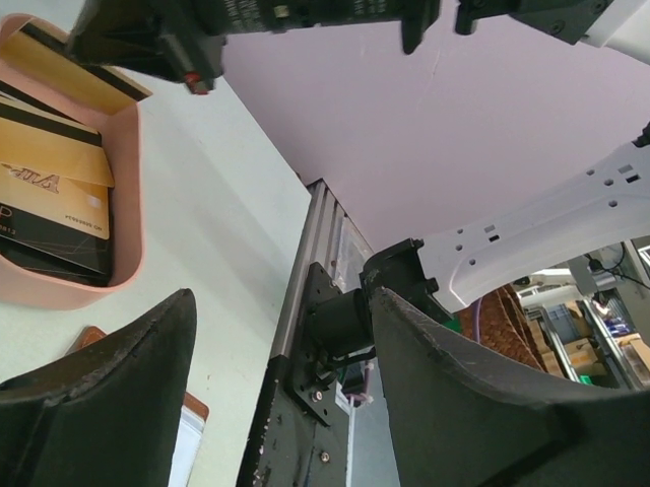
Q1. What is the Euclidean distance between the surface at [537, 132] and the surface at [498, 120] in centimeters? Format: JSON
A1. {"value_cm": 6.0}

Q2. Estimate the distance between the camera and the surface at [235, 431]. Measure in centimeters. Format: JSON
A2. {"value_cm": 32.6}

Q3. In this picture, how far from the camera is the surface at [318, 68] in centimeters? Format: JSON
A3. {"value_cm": 62.8}

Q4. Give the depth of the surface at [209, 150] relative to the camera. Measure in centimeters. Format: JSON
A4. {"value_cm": 46.6}

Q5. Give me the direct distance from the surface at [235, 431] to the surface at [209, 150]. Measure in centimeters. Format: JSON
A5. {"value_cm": 28.7}

